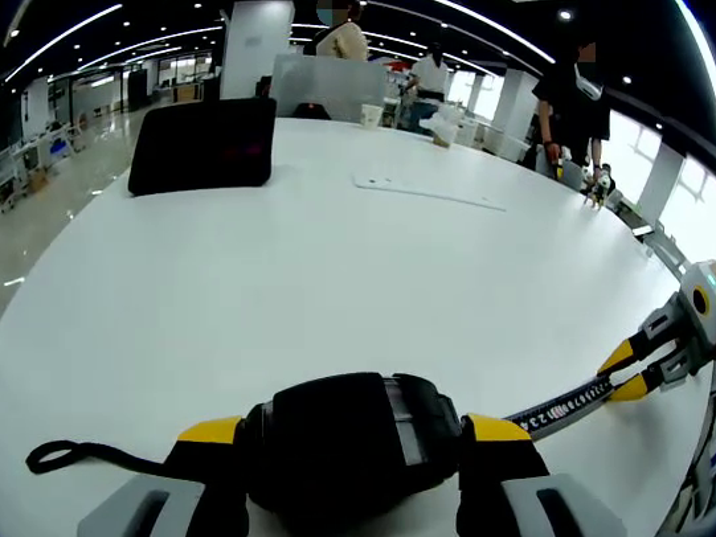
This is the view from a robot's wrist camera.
closest to cam between pixel (500,173) and pixel (600,287)? Reply in plain English. -> Comparing pixel (500,173) and pixel (600,287), the smaller distance from the camera belongs to pixel (600,287).
Is pixel (522,124) at a shallower depth than the rubbery black tape measure case near (348,445)? Yes or no? -> No
Work out how far pixel (295,57) is from the camera's viewpoint. Reply in plain English. -> Pixel (295,57) lies at roughly 817 millimetres from the camera.
How distant is the rubbery black tape measure case near (348,445) from pixel (600,287)? Reply in plain English. -> A straight line from pixel (600,287) to the rubbery black tape measure case near (348,445) would be 518 millimetres long.
